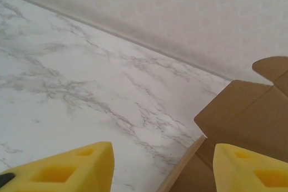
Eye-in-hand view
Q: Is the paper box located at (263, 137) left or right of the gripper, and by how much? Use cm.
A: 14 centimeters right
Q: How far does the hand need to go straight ahead to be even with the paper box located at (263, 137)? Use cm.
A: approx. 16 centimeters
